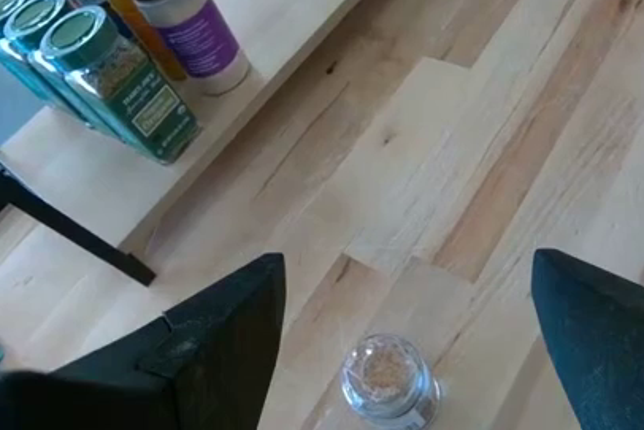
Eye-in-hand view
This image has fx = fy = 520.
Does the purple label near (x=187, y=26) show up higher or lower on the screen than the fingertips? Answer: higher
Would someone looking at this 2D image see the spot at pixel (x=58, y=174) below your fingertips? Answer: no
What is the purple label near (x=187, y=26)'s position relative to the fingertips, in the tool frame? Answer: left 126 millimetres / up 39 millimetres / forward 270 millimetres
